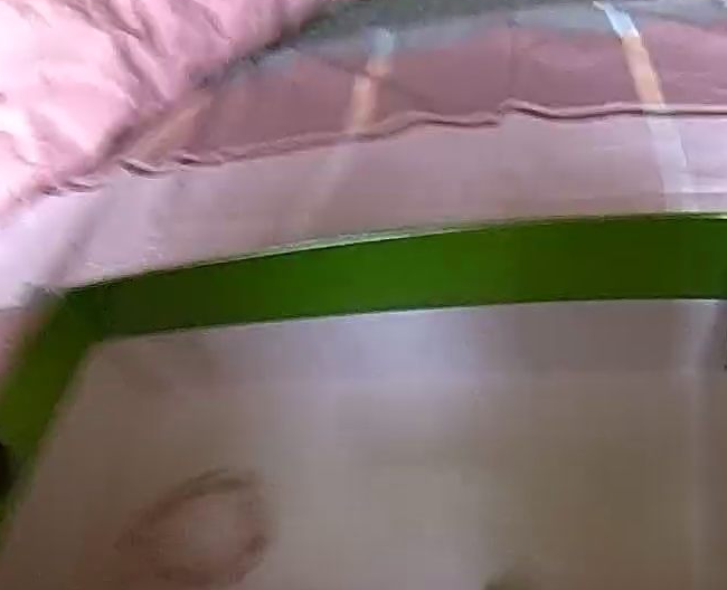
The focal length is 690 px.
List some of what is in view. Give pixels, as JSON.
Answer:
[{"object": "pink bracelet", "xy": [200, 538]}]

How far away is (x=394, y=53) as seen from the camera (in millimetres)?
570

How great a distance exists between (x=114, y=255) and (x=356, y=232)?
0.187 meters

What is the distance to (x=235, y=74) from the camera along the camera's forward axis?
0.666 m

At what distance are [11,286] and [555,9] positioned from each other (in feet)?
1.628

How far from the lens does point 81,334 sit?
0.300m

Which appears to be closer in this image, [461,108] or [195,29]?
[461,108]

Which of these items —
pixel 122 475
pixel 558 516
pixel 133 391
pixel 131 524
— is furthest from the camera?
pixel 133 391

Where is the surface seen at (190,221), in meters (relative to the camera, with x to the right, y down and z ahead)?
(-0.116, -0.052, 0.452)

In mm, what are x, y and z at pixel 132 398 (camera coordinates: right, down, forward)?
(-115, 46, 325)

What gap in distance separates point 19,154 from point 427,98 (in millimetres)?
380

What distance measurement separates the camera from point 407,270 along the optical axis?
0.239 meters

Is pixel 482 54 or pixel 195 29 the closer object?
pixel 482 54

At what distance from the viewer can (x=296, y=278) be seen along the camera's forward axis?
25.3 cm

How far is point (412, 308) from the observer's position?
0.249 m

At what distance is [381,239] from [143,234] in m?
0.283

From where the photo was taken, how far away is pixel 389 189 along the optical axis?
15.76 inches

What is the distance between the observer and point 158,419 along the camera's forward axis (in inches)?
12.27
